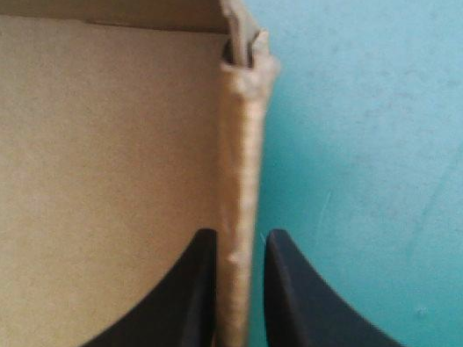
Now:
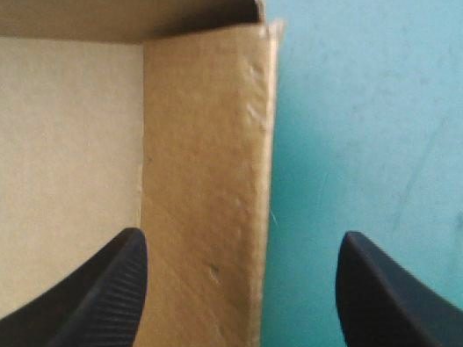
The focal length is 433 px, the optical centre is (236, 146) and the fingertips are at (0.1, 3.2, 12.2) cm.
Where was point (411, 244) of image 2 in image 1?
[425, 280]
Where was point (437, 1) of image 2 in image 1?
out of view
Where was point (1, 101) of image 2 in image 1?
out of view
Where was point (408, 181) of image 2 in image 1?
[426, 204]
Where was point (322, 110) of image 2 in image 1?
[329, 115]
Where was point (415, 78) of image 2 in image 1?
[443, 78]
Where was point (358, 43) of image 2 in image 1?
[376, 31]
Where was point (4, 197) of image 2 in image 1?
out of view
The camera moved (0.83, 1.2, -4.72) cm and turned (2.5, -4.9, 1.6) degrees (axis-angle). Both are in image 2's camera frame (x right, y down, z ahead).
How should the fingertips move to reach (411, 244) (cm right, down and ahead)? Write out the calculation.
In image 1: (425, 280)
Lens distortion: small
With the camera's turn undone = (425, 280) rotated by (-2.5, 4.9, -1.6) degrees = (478, 301)
Shift in x = 478 - 411 = 67 px
Pixels from centre = 478 - 236 = 242 px
Depth = (focal length · move right - pixels from centre · move ahead) / shift = (433 · 0.83 - 242 · (-4.72)) / 67 = (359.39 - (-1142.24)) / 67 = 1501.63 / 67 = 22.4 cm
Right of the camera = (x - centre x) · depth / focal length = (411 - 236) · 22.4 / 433 = 9.1 cm
Down from the camera = (y - centre y) · depth / focal length = (244 - 146) · 22.4 / 433 = 5.1 cm
From the fingertips = (right, down, depth) - fingertips = (9.1, 5.1, 22.4) - (0.1, 3.2, 12.2) = (9.0, 1.9, 10.2) cm
Is that point where the fingertips would close? no
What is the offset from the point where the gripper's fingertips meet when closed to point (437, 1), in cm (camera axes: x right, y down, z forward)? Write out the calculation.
In image 1: out of view, so can't triangulate
Estimated depth ≈ 21.0 cm
Right of the camera ≈ 9.6 cm
Down from the camera ≈ -7.0 cm
From the fingertips = (right, down, depth) - fingertips = (9.6, -7.0, 21.0) - (0.1, 3.2, 12.2) = (9.5, -10.2, 8.8) cm
Is that point where the fingertips would close? no
